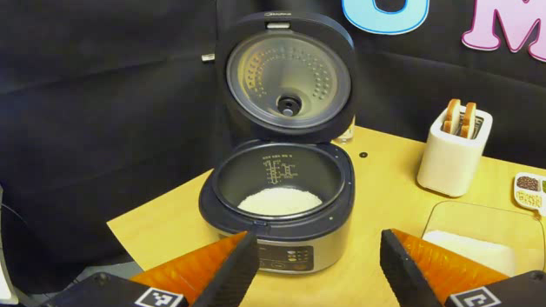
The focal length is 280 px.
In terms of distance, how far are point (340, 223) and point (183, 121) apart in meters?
0.86

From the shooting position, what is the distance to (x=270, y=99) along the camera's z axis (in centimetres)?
47.3

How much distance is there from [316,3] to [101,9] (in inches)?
28.77

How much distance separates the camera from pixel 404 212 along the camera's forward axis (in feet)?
1.69

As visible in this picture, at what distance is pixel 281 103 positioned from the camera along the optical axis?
464mm

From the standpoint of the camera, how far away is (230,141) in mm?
1238

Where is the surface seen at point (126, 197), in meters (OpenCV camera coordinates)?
(-0.571, 0.215, 0.967)

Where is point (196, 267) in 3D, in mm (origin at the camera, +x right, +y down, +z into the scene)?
(-37, 61, 117)

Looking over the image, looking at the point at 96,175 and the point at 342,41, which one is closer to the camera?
the point at 342,41

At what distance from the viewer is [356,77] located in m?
0.38

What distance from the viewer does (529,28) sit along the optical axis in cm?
42.5

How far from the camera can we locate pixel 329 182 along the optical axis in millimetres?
462

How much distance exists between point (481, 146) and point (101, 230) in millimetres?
1260

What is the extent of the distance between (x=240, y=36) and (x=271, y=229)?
12.01 inches

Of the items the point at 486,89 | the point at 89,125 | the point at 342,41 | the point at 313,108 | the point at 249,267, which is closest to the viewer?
the point at 249,267

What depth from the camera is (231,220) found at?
36.2cm

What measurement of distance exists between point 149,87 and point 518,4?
1.21 meters

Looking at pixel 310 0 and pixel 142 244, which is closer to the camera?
pixel 142 244

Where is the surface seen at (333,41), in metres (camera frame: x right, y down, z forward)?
(0.079, -0.171, 0.339)

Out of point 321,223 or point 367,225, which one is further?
point 367,225

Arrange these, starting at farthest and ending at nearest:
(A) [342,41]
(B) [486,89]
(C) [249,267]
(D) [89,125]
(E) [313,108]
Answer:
(D) [89,125]
(B) [486,89]
(E) [313,108]
(A) [342,41]
(C) [249,267]

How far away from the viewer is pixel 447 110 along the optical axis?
0.55 m

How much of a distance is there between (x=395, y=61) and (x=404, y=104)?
0.16 meters
